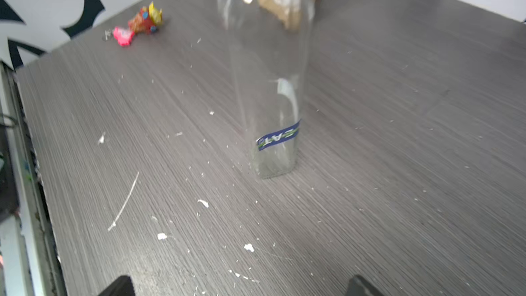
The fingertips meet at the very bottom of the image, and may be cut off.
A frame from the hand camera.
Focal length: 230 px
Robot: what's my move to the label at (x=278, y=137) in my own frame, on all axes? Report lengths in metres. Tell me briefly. Should be 0.030m to the right, 0.007m up and 0.137m forward.
